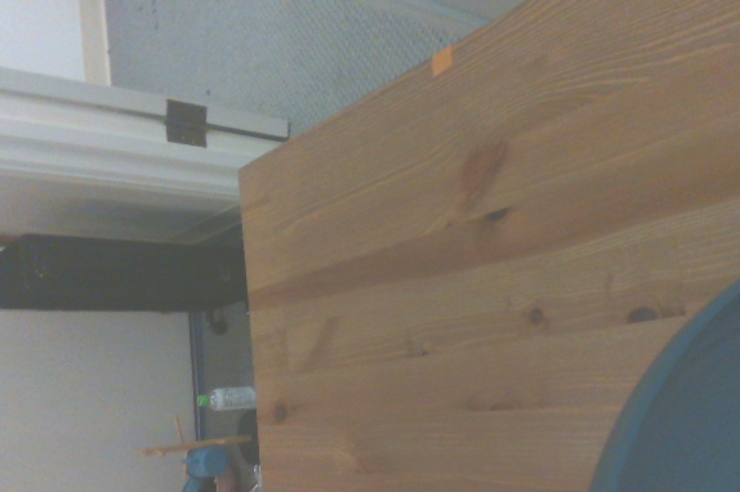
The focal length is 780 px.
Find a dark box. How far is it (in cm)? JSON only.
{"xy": [117, 273], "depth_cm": 192.4}
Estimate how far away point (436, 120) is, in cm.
59.6
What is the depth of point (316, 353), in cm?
71.6
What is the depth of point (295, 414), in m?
0.742
